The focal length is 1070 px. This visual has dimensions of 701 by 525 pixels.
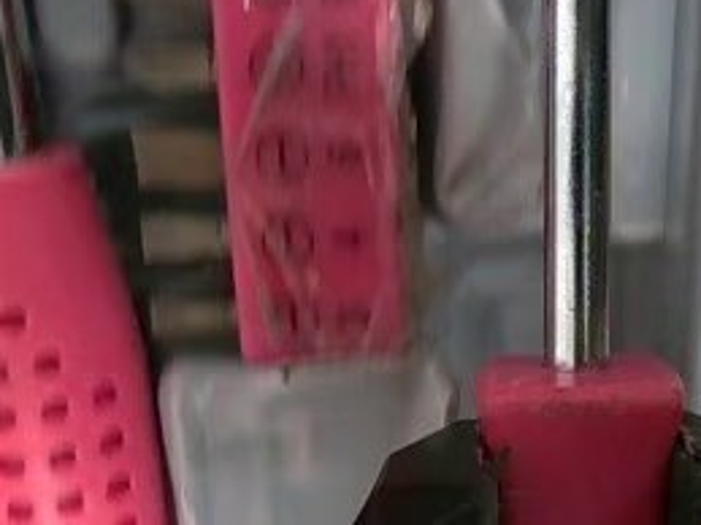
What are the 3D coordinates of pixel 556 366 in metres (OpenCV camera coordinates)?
(0.018, 0.009, 0.093)

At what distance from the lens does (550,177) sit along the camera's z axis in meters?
0.094

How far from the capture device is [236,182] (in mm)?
100

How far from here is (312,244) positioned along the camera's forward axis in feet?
0.334

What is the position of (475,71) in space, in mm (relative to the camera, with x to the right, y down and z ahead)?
(12, -18, 102)

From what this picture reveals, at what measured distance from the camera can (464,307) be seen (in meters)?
0.111

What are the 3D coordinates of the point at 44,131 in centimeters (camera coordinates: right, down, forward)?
(-2.7, -1.2, 10.2)

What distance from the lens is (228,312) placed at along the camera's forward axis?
10.7cm

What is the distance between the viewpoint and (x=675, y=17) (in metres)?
0.103

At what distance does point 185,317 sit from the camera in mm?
108

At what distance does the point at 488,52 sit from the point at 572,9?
0.012m

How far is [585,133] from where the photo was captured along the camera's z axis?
0.092 m

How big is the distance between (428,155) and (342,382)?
24mm

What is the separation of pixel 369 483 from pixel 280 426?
0.011 metres

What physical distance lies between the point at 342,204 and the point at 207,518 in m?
0.035

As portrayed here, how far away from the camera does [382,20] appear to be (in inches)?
3.84

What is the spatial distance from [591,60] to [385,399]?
38mm
